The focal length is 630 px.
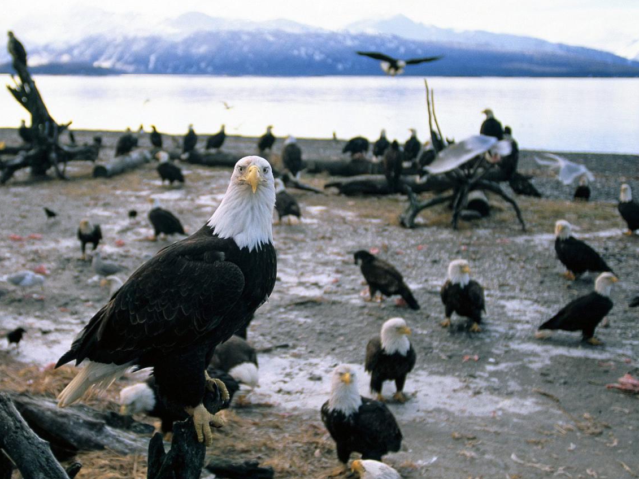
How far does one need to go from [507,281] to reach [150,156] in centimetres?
1198

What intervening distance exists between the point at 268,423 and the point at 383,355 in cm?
106

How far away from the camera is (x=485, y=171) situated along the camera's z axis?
10765 millimetres

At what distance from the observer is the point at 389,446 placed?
4112 mm

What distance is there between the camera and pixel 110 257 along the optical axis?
8.53 meters

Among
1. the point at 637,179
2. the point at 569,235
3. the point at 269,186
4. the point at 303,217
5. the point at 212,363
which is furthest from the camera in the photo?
the point at 637,179

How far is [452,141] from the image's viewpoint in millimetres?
11245

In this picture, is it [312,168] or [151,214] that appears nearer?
[151,214]

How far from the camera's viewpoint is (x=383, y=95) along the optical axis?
174 ft

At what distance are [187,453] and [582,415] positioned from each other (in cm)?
340

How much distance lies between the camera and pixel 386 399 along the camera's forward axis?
16.8 feet

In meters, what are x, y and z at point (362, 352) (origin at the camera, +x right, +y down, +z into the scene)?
(0.41, 1.06, 5.90)

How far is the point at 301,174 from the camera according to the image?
629 inches

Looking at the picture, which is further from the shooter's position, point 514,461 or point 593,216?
point 593,216

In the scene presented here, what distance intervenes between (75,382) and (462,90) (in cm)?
6529

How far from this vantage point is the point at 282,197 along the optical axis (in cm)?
1049

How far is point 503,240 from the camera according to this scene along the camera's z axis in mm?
9590

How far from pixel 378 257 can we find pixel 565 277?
2.47 metres

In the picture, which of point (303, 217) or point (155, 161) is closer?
point (303, 217)

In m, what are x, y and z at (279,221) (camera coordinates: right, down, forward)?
(-0.68, -0.31, 10.58)

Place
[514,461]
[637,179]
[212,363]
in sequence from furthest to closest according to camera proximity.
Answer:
[637,179] → [212,363] → [514,461]

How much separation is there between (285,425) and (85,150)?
499 inches

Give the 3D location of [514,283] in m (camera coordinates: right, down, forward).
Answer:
(2.42, 0.55, 7.71)
